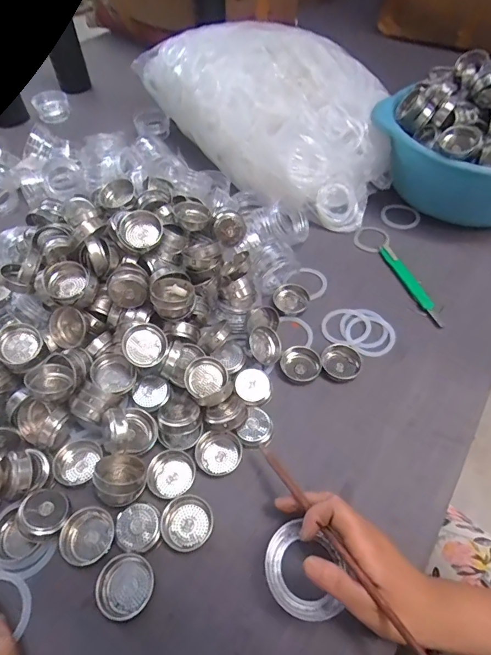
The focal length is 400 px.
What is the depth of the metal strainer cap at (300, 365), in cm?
45.6
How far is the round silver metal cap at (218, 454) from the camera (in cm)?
39.6
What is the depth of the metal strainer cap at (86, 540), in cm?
35.5
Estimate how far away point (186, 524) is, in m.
0.353
